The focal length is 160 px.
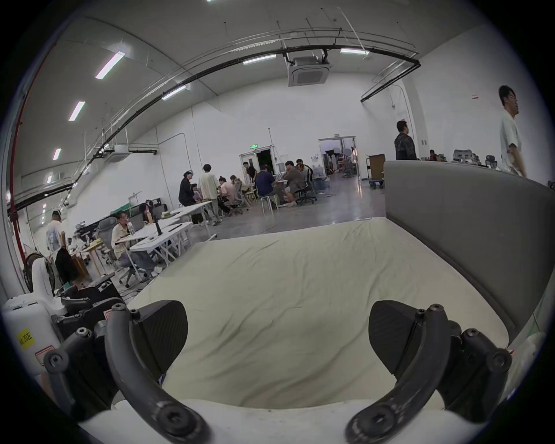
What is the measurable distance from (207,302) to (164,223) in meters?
1.628

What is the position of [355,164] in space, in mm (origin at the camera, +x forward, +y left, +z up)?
(6952, -3715, 2756)

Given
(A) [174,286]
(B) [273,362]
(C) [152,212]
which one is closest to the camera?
(B) [273,362]

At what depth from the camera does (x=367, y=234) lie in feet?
3.650

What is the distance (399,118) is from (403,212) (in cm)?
801.6

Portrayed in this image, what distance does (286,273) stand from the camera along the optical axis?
90.0 centimetres

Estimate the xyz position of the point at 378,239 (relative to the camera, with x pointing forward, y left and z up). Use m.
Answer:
(0.993, -0.698, -0.120)

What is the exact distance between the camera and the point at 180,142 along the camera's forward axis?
6836 mm

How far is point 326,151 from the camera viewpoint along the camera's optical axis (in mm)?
7094

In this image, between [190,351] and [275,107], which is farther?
[275,107]

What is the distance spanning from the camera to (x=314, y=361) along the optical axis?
38.9 cm

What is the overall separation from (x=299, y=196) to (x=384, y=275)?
414.6cm

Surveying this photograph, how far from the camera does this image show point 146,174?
7464mm

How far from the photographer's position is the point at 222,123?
254.79 inches

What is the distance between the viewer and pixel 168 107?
210.12 inches

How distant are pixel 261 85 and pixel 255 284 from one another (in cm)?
824.2

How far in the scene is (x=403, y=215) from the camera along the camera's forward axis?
102.0 cm

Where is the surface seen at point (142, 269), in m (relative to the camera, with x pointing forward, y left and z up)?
(2.037, 2.210, -0.776)

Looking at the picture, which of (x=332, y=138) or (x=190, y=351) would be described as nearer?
(x=190, y=351)

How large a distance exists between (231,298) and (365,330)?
0.634 metres

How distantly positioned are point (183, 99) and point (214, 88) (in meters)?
1.519

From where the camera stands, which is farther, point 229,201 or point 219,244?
point 229,201

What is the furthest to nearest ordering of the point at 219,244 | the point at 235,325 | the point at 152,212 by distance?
the point at 152,212 > the point at 219,244 > the point at 235,325
